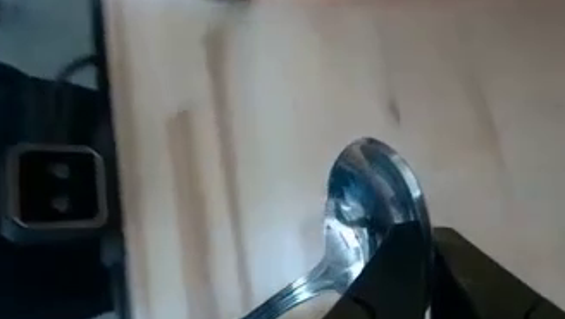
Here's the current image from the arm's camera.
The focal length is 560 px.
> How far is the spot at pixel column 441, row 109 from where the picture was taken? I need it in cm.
16.8 centimeters.
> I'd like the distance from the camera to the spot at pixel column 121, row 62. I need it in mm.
341 millimeters.
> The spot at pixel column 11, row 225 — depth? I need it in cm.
30.2 centimeters.
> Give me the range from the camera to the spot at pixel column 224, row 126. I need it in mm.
258 millimeters.
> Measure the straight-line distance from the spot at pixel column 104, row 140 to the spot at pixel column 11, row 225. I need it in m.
0.067 meters.
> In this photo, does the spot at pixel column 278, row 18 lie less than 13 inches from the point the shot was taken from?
Yes.
